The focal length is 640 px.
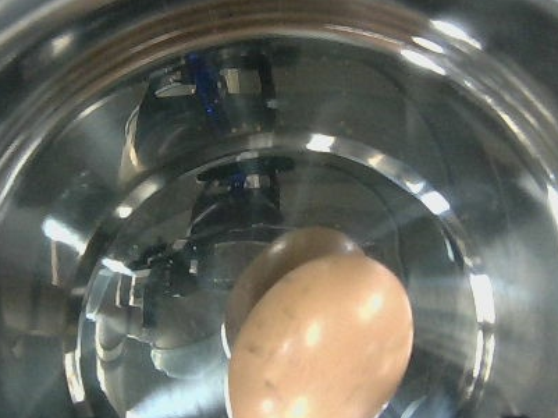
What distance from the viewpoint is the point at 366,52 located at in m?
0.169

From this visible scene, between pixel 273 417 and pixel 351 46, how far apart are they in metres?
0.096

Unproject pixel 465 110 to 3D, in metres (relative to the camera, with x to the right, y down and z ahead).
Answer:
(0.053, -0.028, 0.185)

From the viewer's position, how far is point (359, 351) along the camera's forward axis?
16.3 centimetres

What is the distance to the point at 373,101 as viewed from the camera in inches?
7.16

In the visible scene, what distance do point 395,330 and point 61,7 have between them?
0.110 m

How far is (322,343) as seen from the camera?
6.30 inches

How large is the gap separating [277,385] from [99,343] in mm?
63

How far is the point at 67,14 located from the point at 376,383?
115 mm

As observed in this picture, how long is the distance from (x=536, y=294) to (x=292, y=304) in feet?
0.303

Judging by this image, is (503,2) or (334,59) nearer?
(503,2)

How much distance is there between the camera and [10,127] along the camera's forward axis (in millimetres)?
138

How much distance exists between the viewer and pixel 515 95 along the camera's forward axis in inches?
6.99

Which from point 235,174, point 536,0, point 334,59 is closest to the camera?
point 536,0

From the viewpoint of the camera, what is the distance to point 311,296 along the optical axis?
0.534 feet

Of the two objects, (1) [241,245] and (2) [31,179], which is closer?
(2) [31,179]

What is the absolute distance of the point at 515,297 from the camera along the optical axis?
0.693 ft

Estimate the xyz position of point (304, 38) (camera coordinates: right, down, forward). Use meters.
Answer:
(0.006, -0.043, 0.162)

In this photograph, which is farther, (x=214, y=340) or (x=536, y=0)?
(x=214, y=340)

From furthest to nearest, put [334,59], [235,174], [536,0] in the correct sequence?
[235,174], [334,59], [536,0]

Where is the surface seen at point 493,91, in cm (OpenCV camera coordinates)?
(5.8, -3.2, 17.8)

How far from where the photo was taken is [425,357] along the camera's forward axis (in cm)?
20.9

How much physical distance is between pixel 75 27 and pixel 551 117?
0.423 ft
